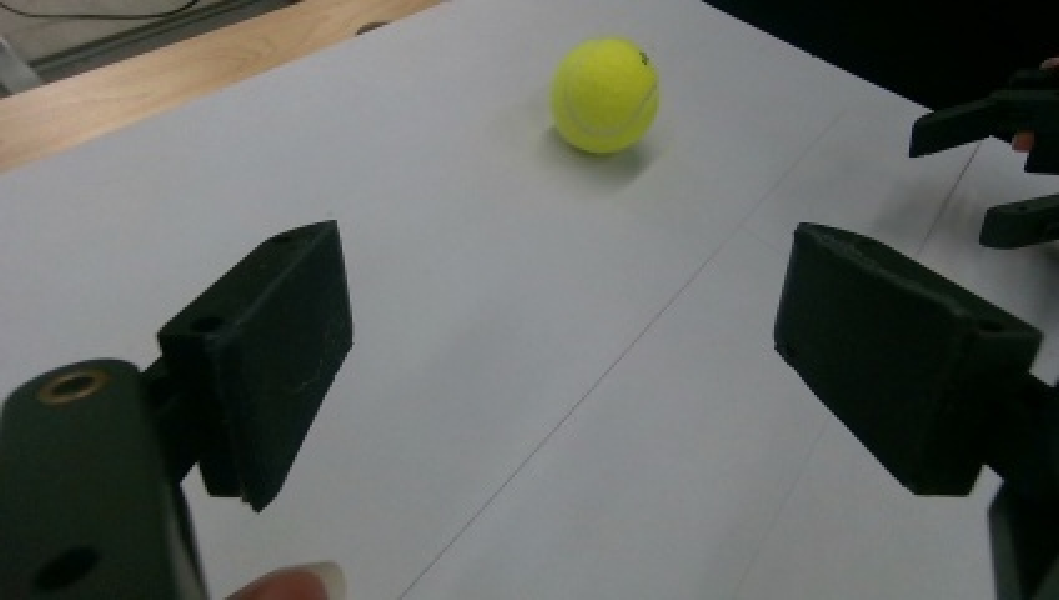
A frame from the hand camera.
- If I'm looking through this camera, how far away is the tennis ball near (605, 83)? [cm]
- about 30.0 cm
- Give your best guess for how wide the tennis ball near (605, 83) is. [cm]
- about 6.1 cm
